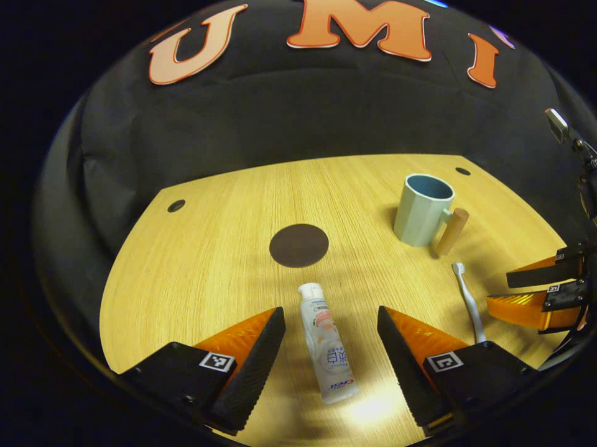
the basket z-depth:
not in this picture
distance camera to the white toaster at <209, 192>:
white toaster not found
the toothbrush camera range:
0.16m
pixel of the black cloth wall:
<306, 105>
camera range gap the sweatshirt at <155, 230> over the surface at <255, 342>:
no sweatshirt visible
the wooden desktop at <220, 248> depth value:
0.30m
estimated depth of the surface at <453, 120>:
0.44m
